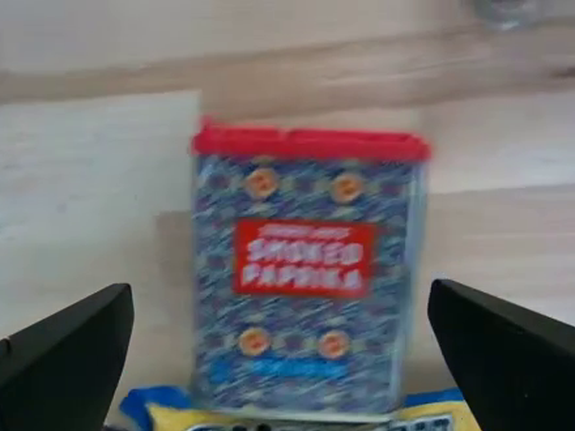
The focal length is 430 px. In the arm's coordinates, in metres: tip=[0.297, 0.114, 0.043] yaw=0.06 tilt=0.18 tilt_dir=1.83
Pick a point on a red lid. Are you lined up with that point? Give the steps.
Red lid: pixel (241, 141)
Going straight down, the gripper lands at: (292, 301)
Error right in the image ≈ -0.014 m
Error up in the image ≈ 0.042 m
Image right, in the arm's axes = (cos(yaw), sin(yaw)) = (cos(0.06), sin(0.06)) = (0.998, 0.060)
Image up, in the arm's axes = (-sin(yaw), cos(yaw)) = (-0.060, 0.998)
Move = error right × image right + error up × image up = -0.014 × (0.998, 0.060) + 0.042 × (-0.060, 0.998) = (-0.016, 0.041) m
New position = tip + move = (0.297, 0.114) + (-0.016, 0.041) = (0.281, 0.155) m
Length of the move = √((-0.016)² + 0.041²) = 0.044 m
Lined up (within 0.02 m)? 0.044 ≥ 0.02, so no
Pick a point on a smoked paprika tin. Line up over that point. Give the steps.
Smoked paprika tin: pixel (310, 201)
Going straight down, the gripper lands at: (292, 301)
Error right in the image ≈ 0.005 m
Error up in the image ≈ 0.027 m
Image right, in the arm's axes = (cos(yaw), sin(yaw)) = (cos(0.06), sin(0.06)) = (0.998, 0.060)
Image up, in the arm's axes = (-sin(yaw), cos(yaw)) = (-0.060, 0.998)
Move = error right × image right + error up × image up = 0.005 × (0.998, 0.060) + 0.027 × (-0.060, 0.998) = (0.003, 0.027) m
New position = tip + move = (0.297, 0.114) + (0.003, 0.027) = (0.300, 0.141) m
Length of the move = √(0.003² + 0.027²) = 0.027 m
Already lined up (within 0.02 m)? 0.027 ≥ 0.02, so no
